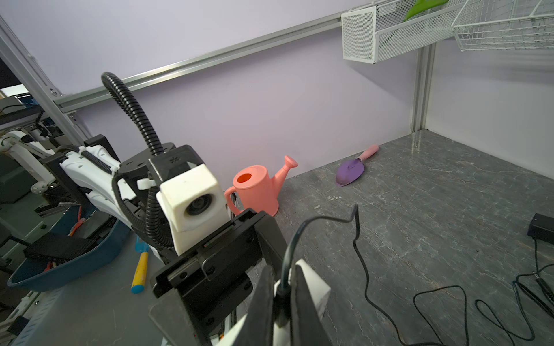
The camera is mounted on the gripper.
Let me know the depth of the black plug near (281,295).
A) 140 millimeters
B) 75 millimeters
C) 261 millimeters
B
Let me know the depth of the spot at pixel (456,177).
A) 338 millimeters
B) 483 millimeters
B
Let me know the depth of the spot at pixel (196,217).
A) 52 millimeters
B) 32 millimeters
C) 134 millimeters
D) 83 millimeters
C
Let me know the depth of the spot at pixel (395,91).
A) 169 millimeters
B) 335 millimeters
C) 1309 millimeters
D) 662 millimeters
D
